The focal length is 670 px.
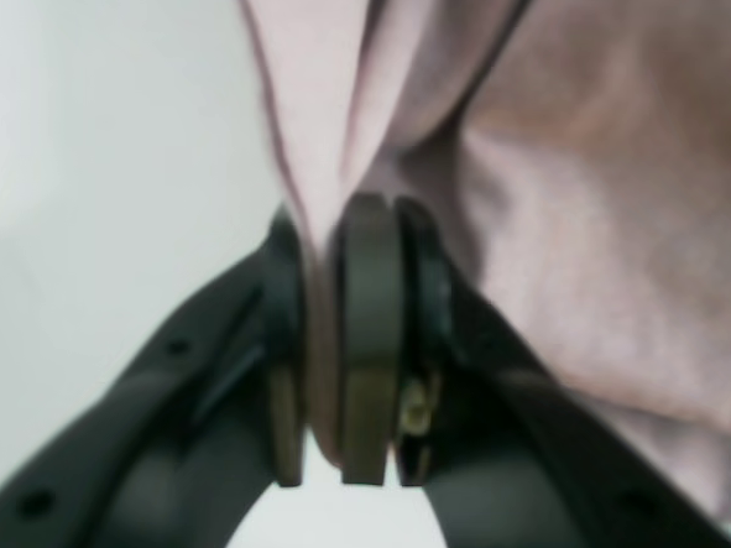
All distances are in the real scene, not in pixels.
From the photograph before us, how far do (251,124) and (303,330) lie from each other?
0.06 m

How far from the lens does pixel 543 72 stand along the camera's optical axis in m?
0.12

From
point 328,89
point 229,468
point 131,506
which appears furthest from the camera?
point 328,89

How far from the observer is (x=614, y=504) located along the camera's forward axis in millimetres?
62

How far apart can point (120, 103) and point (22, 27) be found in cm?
2.4

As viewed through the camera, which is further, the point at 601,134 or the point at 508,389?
the point at 601,134

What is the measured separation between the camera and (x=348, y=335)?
0.286 feet

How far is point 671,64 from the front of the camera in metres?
0.12

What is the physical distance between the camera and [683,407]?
0.14m

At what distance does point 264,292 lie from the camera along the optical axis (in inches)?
3.55

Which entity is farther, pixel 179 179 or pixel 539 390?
pixel 179 179

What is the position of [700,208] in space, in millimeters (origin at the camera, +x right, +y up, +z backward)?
(64, 13, -131)

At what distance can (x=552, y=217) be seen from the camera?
0.431 ft

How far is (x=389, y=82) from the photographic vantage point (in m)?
0.12

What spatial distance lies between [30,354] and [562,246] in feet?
0.45

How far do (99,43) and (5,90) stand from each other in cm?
2.7

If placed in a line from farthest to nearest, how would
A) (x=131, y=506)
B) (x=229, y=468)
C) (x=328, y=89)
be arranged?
(x=328, y=89), (x=229, y=468), (x=131, y=506)

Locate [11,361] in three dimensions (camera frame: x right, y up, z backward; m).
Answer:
(-0.096, -0.024, -0.179)

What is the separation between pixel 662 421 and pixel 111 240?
0.13 meters

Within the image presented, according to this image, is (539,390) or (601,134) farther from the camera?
(601,134)

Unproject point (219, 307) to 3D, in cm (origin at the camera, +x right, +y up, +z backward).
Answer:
(-2.0, -0.5, -9.1)

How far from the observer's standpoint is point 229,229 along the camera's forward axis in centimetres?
14.8

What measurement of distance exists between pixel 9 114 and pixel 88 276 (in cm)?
4.1
